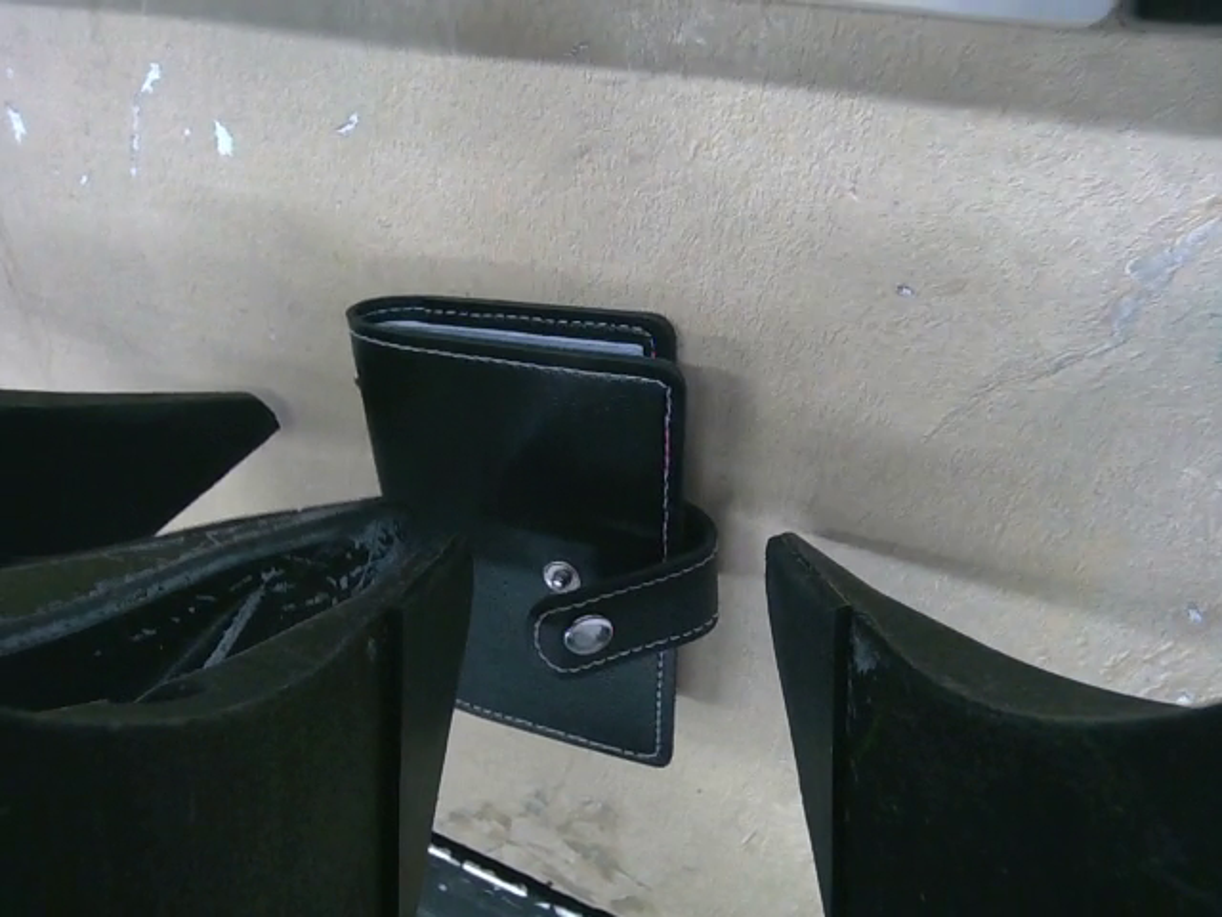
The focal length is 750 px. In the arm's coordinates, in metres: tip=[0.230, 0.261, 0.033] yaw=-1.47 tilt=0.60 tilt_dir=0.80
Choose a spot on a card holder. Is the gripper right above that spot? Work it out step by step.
Card holder: pixel (516, 459)
Where the gripper would land: (624, 540)
Error right in the picture ≈ -0.024 m
Error up in the picture ≈ 0.014 m
Picture right, in the arm's axes = (cos(yaw), sin(yaw)) = (cos(-1.47), sin(-1.47)) = (0.101, -0.995)
Picture up, in the arm's axes = (-sin(yaw), cos(yaw)) = (0.995, 0.101)
Move = error right · picture right + error up · picture up = -0.024 · (0.101, -0.995) + 0.014 · (0.995, 0.101) = (0.012, 0.025) m
Goal = tip + move = (0.230, 0.261) + (0.012, 0.025) = (0.242, 0.286) m
Length of the move = √(0.012² + 0.025²) = 0.028 m
Lined up (within 0.02 m)? 0.028 ≥ 0.02, so no
